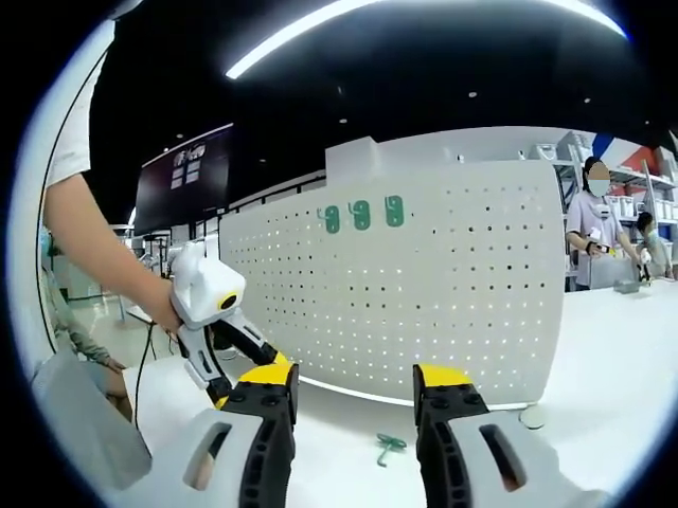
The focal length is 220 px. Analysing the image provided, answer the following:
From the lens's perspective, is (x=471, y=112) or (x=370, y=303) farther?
(x=471, y=112)

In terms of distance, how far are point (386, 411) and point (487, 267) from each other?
272mm

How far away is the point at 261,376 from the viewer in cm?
8.6

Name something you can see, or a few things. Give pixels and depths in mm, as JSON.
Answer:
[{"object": "pegboard", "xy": [424, 286], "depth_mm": 296}]

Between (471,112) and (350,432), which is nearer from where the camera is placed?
(350,432)

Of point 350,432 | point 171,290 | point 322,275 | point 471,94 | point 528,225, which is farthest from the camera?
point 471,94

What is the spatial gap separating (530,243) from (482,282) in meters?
0.086

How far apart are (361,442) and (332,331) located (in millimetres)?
196

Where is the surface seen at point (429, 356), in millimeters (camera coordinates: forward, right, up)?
(297, 116, -143)

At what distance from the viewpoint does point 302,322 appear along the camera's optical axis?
40.3 cm

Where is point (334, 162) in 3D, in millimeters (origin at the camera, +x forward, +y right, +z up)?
(3029, -245, 1406)

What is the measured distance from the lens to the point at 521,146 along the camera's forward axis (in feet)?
6.234

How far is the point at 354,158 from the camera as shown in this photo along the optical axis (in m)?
2.880

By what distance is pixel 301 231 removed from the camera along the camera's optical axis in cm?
38.8

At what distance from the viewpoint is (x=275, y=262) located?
42.4 centimetres

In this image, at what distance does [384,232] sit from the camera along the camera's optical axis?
12.52 inches

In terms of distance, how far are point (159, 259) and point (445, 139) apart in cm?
474.9

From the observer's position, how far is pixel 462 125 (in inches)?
89.75
